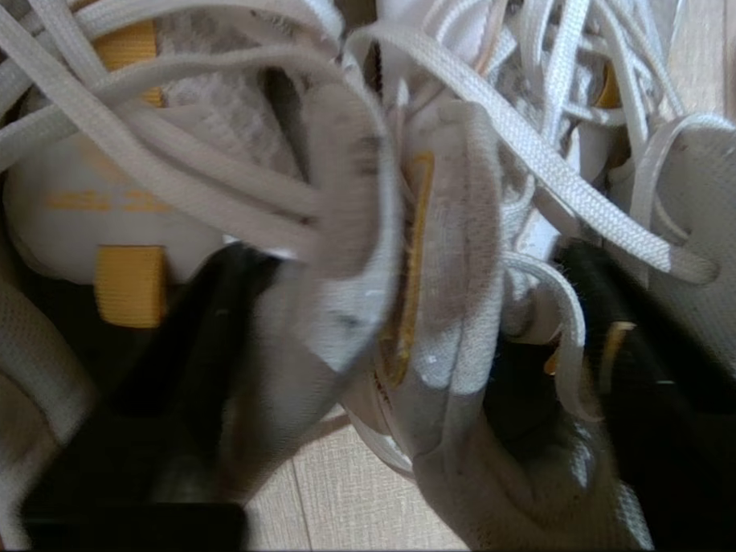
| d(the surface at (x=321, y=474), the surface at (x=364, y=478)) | 18 mm |
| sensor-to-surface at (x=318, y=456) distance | 218 mm |
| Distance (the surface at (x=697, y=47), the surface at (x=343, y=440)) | 205 mm |
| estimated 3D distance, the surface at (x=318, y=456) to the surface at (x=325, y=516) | 28 mm |
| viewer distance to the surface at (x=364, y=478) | 221 mm |
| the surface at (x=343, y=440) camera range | 217 mm |
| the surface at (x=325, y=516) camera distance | 222 mm |
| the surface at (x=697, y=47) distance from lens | 190 mm |
